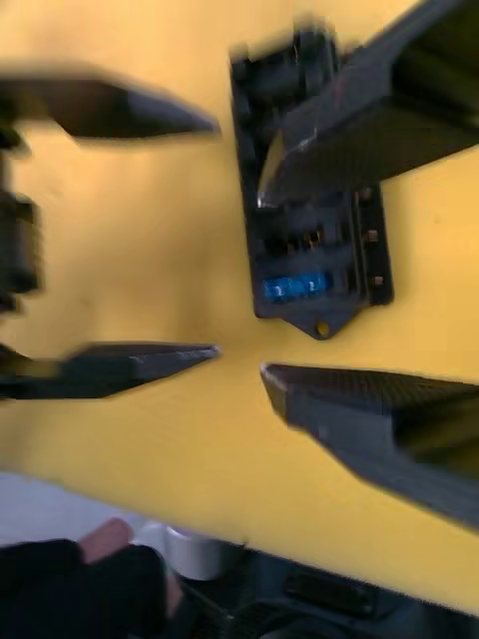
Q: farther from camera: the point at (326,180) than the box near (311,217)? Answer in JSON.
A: {"estimate": false}
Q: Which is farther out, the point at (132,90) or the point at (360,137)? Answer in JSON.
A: {"estimate": "point at (132,90)"}
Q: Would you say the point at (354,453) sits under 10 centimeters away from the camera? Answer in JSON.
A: {"estimate": true}
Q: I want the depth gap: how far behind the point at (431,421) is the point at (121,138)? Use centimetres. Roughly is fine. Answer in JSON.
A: {"estimate_cm": 8}
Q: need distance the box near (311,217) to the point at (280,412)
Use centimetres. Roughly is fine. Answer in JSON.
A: {"estimate_cm": 8}
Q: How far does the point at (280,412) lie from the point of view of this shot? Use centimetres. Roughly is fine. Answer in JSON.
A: {"estimate_cm": 8}
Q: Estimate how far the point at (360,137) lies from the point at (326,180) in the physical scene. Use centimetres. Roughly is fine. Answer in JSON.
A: {"estimate_cm": 2}
